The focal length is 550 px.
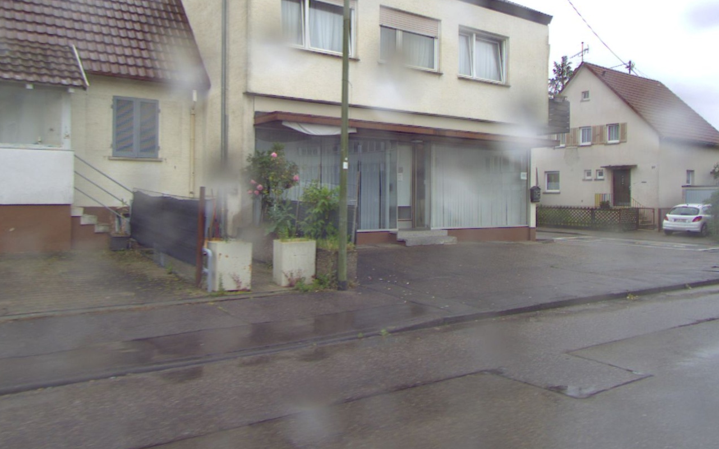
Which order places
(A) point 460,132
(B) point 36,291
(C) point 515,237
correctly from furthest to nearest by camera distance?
(C) point 515,237
(A) point 460,132
(B) point 36,291

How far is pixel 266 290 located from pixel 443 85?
8924mm

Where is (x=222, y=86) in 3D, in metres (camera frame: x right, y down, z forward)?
(-3.12, -3.01, 12.16)

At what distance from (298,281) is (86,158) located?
6.35 m

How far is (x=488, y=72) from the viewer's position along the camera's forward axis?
54.6 feet

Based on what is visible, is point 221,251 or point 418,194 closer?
point 221,251

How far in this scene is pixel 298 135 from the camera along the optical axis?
42.5 feet

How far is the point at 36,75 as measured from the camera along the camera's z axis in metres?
9.69

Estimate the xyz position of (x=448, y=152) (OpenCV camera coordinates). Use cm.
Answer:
(253, -201, 1615)

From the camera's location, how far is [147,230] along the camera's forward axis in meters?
10.1

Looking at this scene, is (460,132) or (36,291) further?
(460,132)

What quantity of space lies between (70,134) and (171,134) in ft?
7.59

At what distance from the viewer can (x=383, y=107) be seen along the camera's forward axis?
14045 millimetres

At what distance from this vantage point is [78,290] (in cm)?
735

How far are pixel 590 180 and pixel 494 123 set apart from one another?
2173cm

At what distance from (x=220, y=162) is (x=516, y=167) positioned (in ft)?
32.7

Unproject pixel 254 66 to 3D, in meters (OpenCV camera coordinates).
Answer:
(-2.25, -3.25, 11.48)

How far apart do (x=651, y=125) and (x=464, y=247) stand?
80.6 ft

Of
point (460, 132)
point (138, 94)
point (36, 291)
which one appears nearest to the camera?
point (36, 291)

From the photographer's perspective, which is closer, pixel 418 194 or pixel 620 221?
pixel 418 194

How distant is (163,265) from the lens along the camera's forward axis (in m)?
9.09

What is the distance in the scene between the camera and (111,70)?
11532 mm

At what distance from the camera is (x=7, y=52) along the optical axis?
9.97 m
